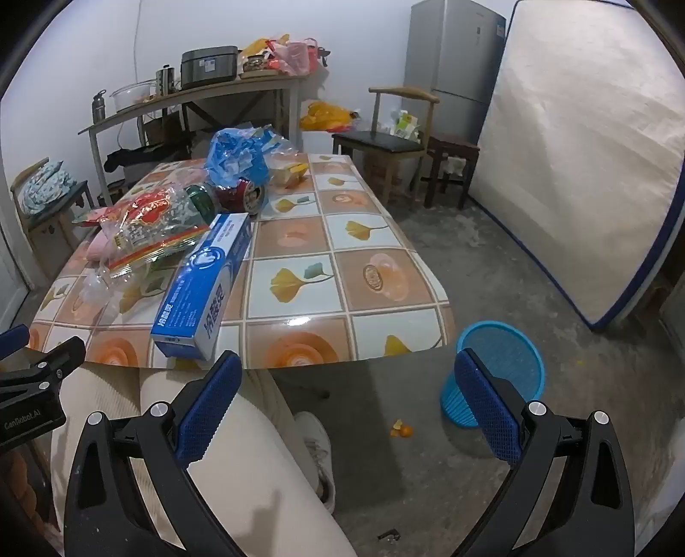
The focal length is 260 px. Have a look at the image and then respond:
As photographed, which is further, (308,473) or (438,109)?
(438,109)

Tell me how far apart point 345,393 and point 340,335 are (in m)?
0.47

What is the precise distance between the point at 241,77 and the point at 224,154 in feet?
2.80

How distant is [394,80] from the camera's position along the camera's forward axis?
5.570ft

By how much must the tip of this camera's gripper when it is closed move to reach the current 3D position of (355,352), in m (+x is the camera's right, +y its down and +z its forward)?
(0.005, 0.028, 0.109)

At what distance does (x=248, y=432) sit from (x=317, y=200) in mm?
358

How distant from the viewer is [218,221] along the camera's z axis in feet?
1.01

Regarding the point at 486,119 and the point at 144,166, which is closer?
the point at 144,166

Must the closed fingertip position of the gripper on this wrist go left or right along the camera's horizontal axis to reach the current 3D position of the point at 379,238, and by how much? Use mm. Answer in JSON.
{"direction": "right", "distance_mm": 41}

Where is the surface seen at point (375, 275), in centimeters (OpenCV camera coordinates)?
(3.1, -0.8, 30.1)

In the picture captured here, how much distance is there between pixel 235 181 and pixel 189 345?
0.26 metres

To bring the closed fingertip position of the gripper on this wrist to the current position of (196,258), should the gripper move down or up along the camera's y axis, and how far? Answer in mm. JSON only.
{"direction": "up", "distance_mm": 62}

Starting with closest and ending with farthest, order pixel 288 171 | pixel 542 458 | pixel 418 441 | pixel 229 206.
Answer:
pixel 542 458
pixel 229 206
pixel 288 171
pixel 418 441

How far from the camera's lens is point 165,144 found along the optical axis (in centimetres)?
105.4

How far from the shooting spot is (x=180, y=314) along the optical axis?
195 mm

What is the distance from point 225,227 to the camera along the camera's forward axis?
0.30m

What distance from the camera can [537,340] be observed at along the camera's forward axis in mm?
798

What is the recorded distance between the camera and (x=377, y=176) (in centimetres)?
153.4

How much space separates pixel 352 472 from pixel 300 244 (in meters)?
0.51

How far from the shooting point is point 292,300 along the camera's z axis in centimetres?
26.5

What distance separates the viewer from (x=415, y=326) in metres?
0.26

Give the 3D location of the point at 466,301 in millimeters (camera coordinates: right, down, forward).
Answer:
(446, 72, 935)

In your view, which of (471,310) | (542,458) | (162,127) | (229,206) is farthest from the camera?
(162,127)

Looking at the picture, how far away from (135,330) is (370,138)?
4.219ft

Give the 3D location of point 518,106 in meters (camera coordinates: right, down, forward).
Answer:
(1.003, -1.031, 1.063)

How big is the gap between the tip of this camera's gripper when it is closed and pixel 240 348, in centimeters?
13.7

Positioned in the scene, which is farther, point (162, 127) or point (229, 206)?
point (162, 127)
